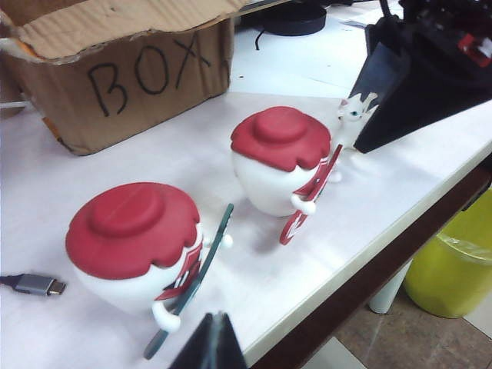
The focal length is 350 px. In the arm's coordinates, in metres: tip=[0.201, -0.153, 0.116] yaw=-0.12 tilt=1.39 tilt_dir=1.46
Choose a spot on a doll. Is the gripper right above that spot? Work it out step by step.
Doll: at (355, 116)
Going straight down, the gripper lands: below the image
Error right in the image ≈ 0.086 m
Error up in the image ≈ 0.203 m
Image right, in the arm's axes = (cos(yaw), sin(yaw)) = (cos(-0.12), sin(-0.12)) = (0.993, -0.120)
Image up, in the arm's axes = (-sin(yaw), cos(yaw)) = (0.120, 0.993)
Move = error right × image right + error up × image up = 0.086 × (0.993, -0.120) + 0.203 × (0.120, 0.993) = (0.110, 0.191) m
Target = tip + move = (0.201, -0.153) + (0.110, 0.191) = (0.311, 0.038) m
Length of the move = √(0.110² + 0.191²) = 0.220 m
Lined up (within 0.02 m)? 0.220 ≥ 0.02, so no
